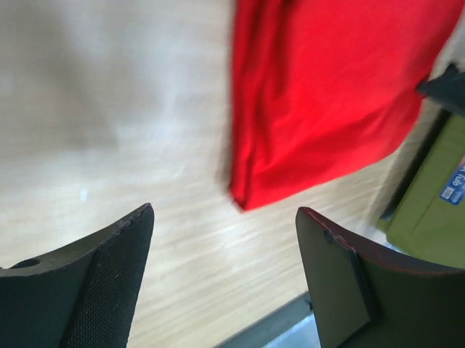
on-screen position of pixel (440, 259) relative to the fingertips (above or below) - Below.
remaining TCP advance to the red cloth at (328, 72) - 4.5 inches.
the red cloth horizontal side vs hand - Right.
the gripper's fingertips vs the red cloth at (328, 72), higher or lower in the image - Lower.
